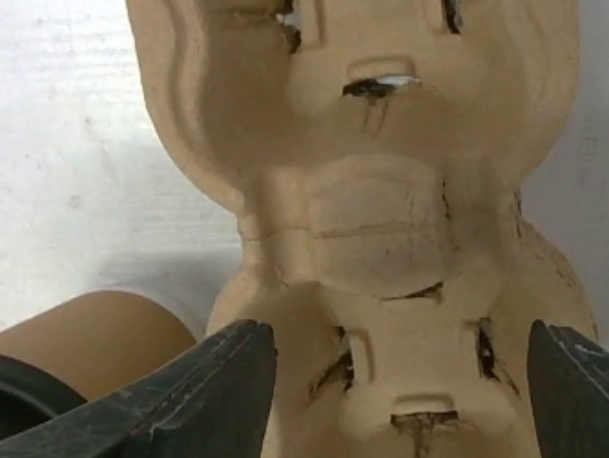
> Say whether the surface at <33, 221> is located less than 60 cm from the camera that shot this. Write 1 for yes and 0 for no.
1
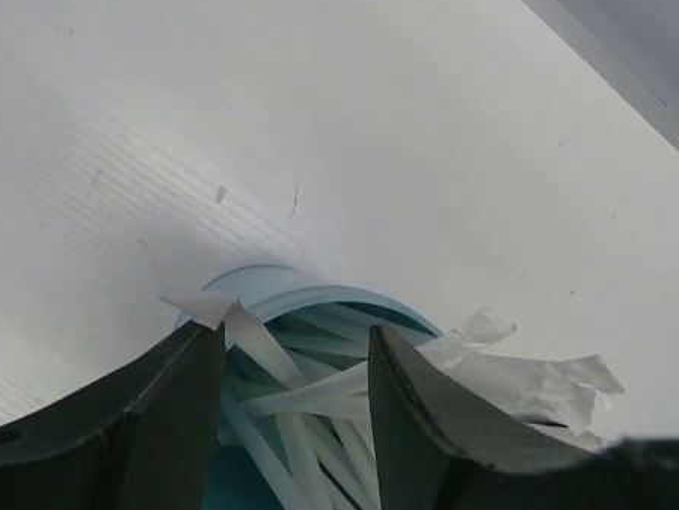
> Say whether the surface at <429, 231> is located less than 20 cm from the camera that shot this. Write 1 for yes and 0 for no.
0
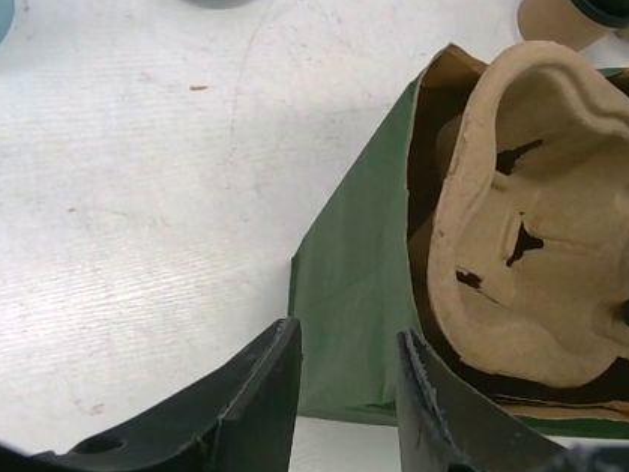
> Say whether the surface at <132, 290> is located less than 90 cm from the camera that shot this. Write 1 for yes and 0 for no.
1
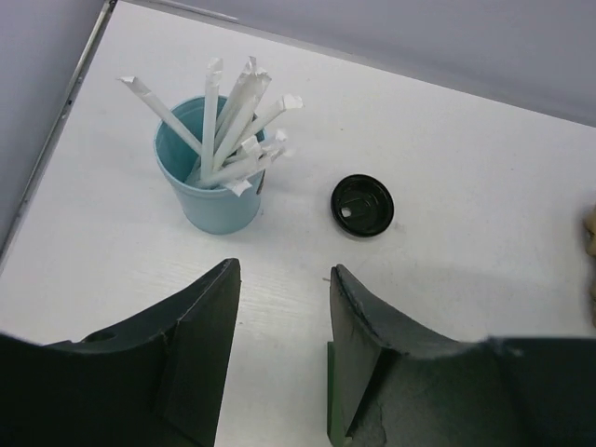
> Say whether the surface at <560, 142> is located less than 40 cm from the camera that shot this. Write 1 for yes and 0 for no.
0
